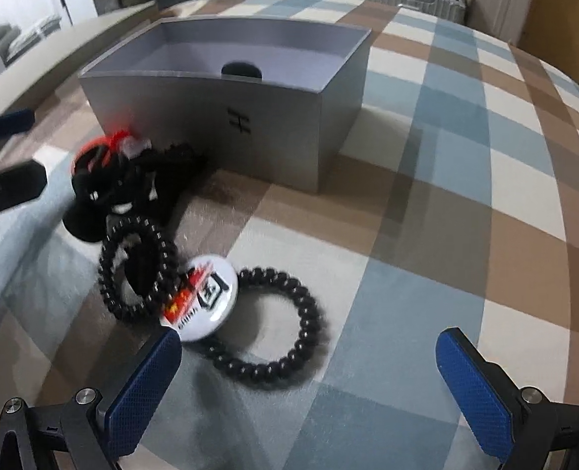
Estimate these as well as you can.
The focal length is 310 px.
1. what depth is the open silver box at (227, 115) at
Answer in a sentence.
It's roughly 5.6 inches from the lens.
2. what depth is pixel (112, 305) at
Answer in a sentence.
It's roughly 5.1 inches from the lens.
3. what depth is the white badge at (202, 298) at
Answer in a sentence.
It's roughly 4.9 inches from the lens.
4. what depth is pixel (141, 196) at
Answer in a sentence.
It's roughly 5.9 inches from the lens.
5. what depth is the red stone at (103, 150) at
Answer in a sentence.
It's roughly 5.2 inches from the lens.
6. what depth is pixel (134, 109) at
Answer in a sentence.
It's roughly 6.6 inches from the lens.
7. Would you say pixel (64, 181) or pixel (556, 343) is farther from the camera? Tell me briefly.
Pixel (64, 181).
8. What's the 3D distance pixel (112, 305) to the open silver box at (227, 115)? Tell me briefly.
About 4.3 inches, straight-line.
